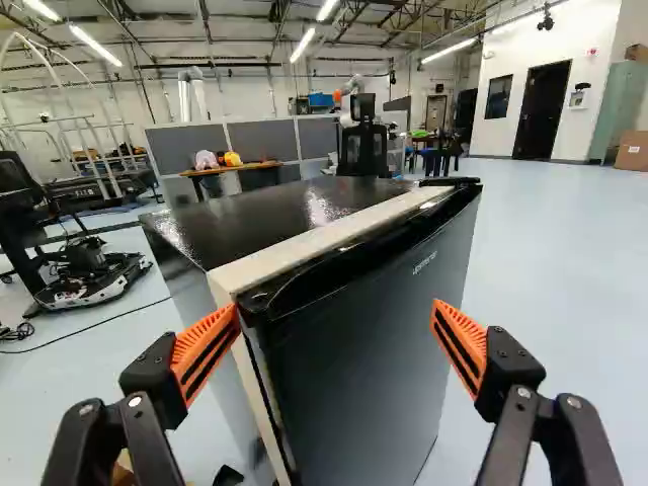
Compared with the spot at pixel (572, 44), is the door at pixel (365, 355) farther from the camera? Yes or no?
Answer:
No
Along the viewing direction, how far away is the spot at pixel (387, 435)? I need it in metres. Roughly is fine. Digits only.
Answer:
0.4
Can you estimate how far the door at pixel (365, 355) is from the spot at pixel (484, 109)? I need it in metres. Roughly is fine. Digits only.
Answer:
8.4
